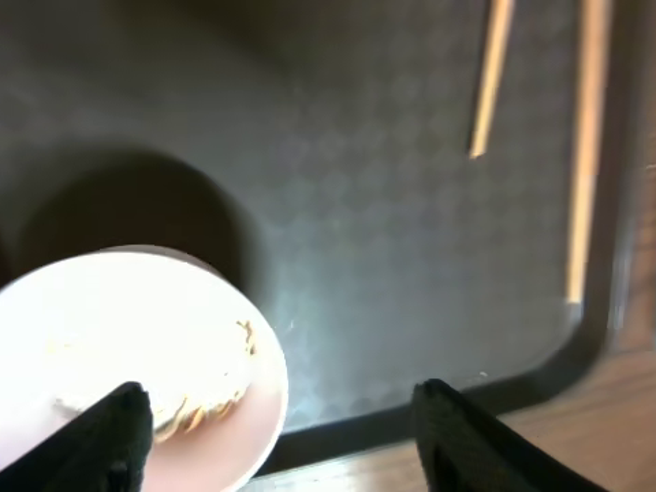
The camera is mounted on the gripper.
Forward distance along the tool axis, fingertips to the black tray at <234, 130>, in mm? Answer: 116mm
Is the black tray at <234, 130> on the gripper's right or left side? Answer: left
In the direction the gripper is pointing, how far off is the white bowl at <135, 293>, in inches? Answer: 3.7in
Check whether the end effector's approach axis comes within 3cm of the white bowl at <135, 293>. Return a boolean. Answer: false
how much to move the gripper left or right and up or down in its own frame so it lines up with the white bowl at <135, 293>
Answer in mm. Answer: left 61mm / down 30mm
